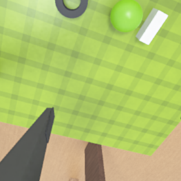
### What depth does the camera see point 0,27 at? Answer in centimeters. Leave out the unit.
33.1

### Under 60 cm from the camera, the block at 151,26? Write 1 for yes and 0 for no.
1

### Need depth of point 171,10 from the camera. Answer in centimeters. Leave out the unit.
32.7

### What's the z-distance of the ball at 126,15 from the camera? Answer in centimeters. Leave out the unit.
27.7

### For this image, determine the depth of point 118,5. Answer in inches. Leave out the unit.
11.1

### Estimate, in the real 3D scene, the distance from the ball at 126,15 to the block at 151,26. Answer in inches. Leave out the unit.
2.6

